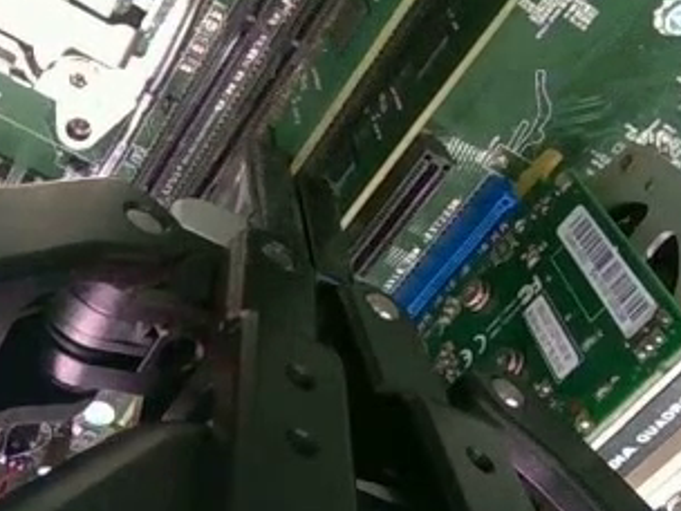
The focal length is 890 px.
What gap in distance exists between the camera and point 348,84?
6.48 inches

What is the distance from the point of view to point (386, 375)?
0.117 m

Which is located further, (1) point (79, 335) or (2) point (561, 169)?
(2) point (561, 169)

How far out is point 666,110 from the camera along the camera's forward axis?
0.653 ft

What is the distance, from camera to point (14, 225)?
98 millimetres

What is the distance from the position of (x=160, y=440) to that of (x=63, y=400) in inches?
1.05

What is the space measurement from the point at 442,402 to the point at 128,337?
0.137 feet

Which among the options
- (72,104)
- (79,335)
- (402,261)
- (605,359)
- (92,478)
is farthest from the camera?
(402,261)

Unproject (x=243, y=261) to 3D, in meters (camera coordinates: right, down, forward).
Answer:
(-0.014, 0.001, 0.123)

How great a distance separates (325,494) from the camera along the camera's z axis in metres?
0.082

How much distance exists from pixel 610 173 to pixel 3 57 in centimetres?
12.1

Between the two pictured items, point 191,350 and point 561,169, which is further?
point 561,169

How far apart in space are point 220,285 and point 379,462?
33 mm

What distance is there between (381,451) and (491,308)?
0.083 metres

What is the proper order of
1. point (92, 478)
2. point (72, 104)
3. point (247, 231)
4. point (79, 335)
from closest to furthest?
point (92, 478), point (79, 335), point (247, 231), point (72, 104)

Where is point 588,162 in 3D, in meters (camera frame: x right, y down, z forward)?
(0.053, -0.020, 0.202)

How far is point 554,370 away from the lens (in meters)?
0.161

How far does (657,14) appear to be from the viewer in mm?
187

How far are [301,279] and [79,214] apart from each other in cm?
3.6

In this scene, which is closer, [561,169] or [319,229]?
[319,229]

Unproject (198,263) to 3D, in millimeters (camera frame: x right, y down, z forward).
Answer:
(-20, 1, 124)

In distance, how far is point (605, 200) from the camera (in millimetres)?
176

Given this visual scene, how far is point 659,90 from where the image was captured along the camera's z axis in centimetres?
19.6
